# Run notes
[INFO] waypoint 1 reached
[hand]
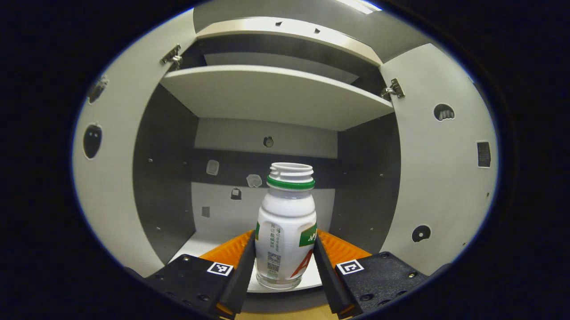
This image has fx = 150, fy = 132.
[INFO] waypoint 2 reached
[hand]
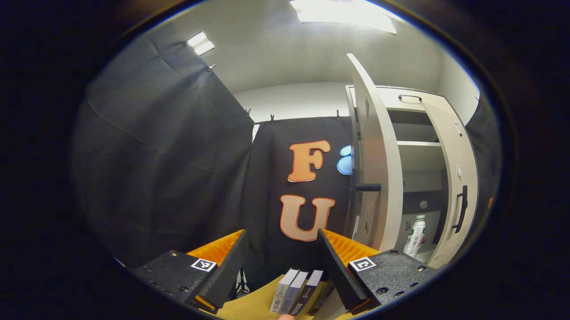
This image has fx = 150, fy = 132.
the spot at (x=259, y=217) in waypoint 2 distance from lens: 84.8 cm.
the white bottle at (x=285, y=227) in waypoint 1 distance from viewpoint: 9.4 cm.
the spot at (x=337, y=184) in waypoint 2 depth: 78.8 cm.
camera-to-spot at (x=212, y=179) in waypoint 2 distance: 63.5 cm.
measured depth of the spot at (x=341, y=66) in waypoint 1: 29.3 cm.
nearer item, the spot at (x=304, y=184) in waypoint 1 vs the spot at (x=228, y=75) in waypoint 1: The spot at (x=304, y=184) in waypoint 1.
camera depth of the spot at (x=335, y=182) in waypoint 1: 48.8 cm.
